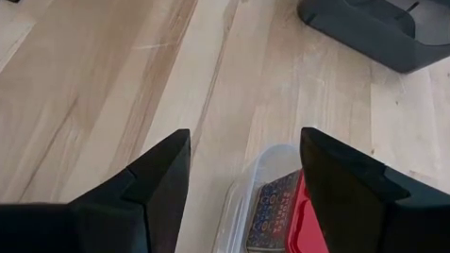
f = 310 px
Would going 4.5 cm forward leave the gripper's fingertips short of the red-lidded paprika tin at <285, 233>?
yes
Which vertical image direction gets the gripper out of the way of the red-lidded paprika tin at <285, 233>?
up
Gripper needs to line up with the red-lidded paprika tin at <285, 233>. Right or left?
right
